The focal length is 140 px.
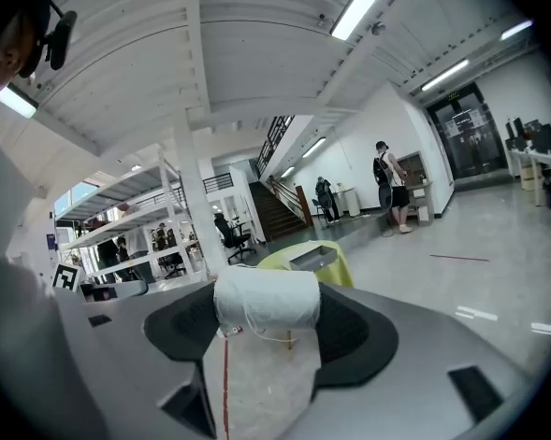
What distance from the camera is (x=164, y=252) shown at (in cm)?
105.9

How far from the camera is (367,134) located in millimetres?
2682

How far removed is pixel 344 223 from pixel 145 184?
3756mm

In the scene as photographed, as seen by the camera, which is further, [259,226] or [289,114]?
[259,226]

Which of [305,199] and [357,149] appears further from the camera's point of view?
[305,199]

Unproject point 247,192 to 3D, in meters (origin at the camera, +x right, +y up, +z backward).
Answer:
(-0.759, 0.735, -3.721)

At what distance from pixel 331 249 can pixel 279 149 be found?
14.216ft

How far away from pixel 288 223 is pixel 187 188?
3263 mm

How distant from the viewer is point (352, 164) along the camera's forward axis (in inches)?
135.08

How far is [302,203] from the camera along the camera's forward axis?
4037 millimetres

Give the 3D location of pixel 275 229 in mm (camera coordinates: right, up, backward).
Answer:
(2, -287, -4298)

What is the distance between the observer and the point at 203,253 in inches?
61.41

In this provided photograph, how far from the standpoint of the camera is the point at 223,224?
305.3 centimetres

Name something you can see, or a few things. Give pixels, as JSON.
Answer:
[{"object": "spool", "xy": [267, 299]}]

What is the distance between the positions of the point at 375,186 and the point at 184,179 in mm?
3912

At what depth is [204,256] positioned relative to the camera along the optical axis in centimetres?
156.7

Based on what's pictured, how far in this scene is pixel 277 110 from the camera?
1.981 metres

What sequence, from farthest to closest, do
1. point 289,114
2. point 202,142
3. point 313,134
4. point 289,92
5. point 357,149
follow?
point 202,142, point 313,134, point 357,149, point 289,114, point 289,92
